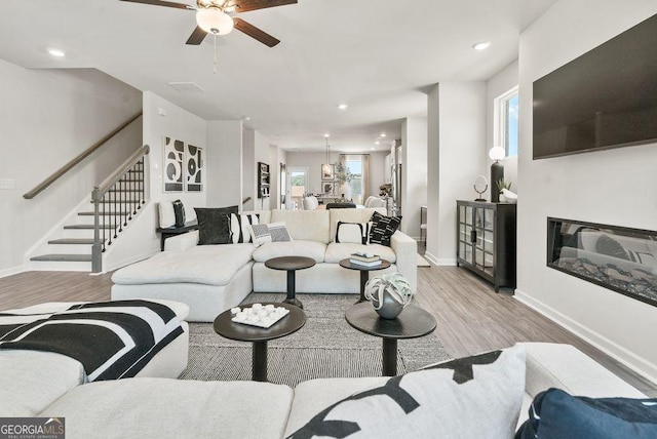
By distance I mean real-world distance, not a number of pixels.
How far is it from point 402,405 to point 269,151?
34.2ft

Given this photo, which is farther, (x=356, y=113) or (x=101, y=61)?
(x=356, y=113)

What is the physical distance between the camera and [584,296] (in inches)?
98.3

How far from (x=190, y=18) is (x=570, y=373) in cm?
372

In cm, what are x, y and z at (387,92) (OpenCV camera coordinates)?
(95, -205, 529)

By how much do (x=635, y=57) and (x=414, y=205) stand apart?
504 cm

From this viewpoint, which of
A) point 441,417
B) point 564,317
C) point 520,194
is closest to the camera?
point 441,417

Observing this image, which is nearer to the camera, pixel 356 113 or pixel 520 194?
pixel 520 194

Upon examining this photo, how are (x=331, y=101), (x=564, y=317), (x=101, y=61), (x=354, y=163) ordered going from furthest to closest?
(x=354, y=163) → (x=331, y=101) → (x=101, y=61) → (x=564, y=317)

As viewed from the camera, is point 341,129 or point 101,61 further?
point 341,129

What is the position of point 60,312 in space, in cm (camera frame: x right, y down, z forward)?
(-133, 46, 162)

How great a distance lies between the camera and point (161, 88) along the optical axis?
201 inches

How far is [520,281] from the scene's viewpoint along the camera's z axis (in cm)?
336

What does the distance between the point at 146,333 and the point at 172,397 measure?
65cm

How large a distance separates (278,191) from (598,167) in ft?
32.6

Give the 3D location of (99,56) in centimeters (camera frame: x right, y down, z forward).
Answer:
(-273, -193, 390)

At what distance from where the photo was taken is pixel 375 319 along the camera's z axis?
1656 millimetres

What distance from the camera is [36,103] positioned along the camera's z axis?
15.0 feet

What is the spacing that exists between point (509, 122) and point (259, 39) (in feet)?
11.4

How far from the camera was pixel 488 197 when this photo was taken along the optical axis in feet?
15.7

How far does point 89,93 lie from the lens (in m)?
5.45

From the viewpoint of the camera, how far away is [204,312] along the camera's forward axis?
108 inches

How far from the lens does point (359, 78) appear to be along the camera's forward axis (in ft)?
15.2
